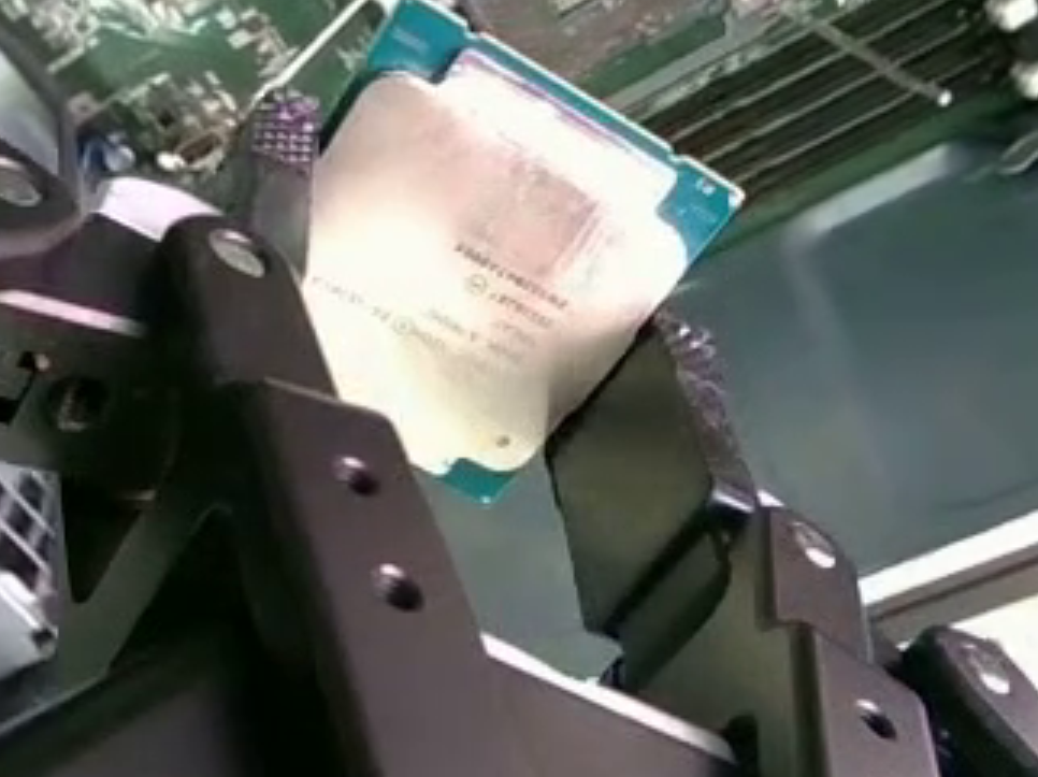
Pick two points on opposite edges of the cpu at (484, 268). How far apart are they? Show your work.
Physical span: about 4.2 cm
Edges: (314, 163), (621, 353)
Span in the image = sqrt((621 - 314)^2 + (353 - 163)^2) = 361 px
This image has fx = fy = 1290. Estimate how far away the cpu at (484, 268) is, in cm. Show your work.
Depth = focal length * physical span / span in the image = 1290 * 4.2 / 361 = 15.0 cm
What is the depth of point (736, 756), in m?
0.095
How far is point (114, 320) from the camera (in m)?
0.104
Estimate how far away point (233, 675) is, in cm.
7.6
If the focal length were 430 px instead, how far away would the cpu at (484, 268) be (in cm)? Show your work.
Depth = focal length * physical span / span in the image = 430 * 4.2 / 361 = 5.0 cm
